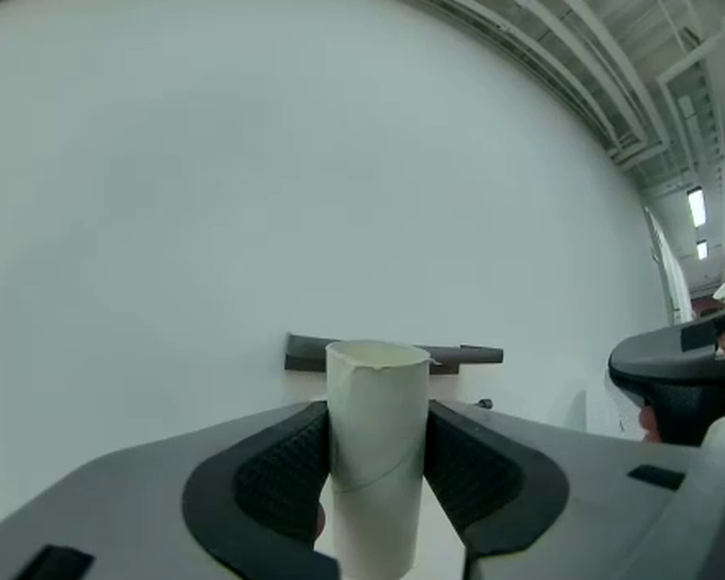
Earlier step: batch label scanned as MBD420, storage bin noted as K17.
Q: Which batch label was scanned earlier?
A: MBD420
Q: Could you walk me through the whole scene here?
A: A gripper with dark, textured finger pads is holding a pale cardboard-like tube upright in front of a large plain white wall. Behind it there is a dark grey bar-shaped object, and part of another grey and black device shows at the right. The upper right shows a ceiling with white pipes and bright lights.
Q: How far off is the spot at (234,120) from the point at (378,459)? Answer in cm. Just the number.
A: 53.9
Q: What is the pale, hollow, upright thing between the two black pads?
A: It looks like an empty cardboard tube.
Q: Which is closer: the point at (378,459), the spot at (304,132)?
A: point at (378,459)
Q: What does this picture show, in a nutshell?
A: It shows a gripper holding a pale cardboard-like tube in front of a white wall, with an industrial-style ceiling at the upper right.
